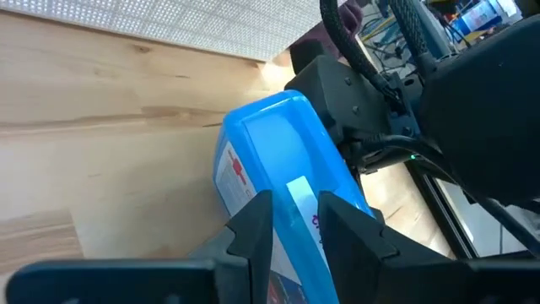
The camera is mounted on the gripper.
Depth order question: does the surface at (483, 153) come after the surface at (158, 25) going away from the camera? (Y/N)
N
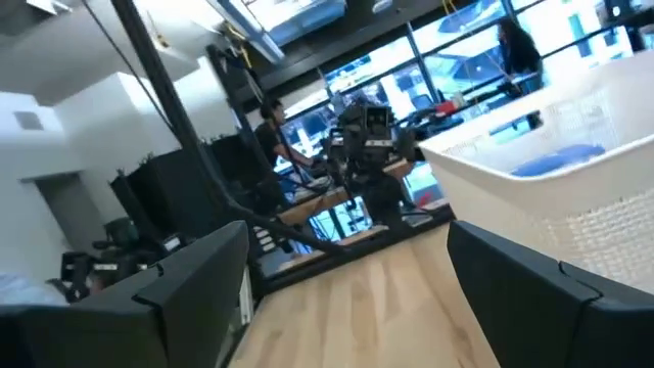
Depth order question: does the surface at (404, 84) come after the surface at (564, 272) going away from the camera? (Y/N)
Y
